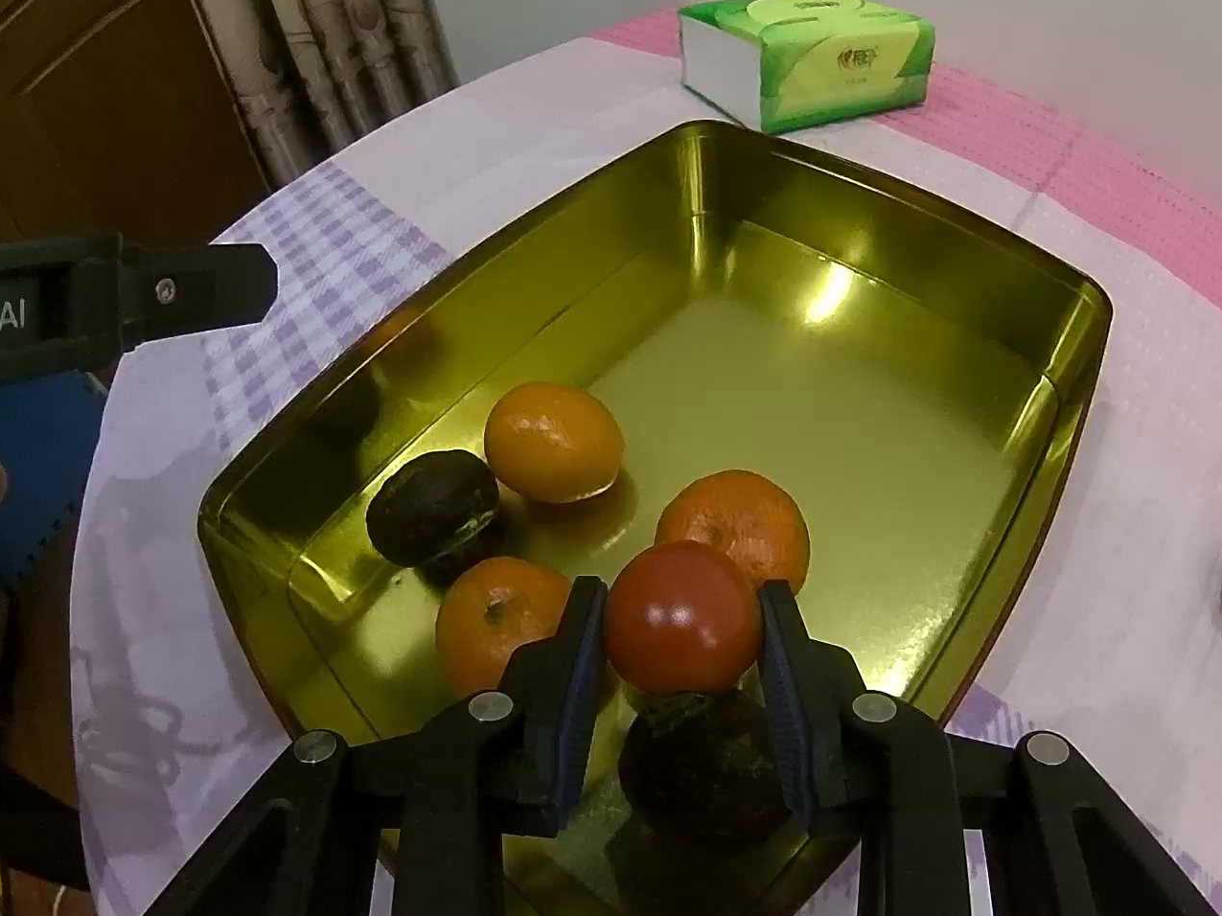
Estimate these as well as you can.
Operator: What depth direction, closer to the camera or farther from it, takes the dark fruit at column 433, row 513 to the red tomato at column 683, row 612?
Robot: closer
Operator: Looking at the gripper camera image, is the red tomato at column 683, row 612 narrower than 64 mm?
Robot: yes
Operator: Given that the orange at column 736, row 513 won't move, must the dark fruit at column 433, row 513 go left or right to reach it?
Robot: right
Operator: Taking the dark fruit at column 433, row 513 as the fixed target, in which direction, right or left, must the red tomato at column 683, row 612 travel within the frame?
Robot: left
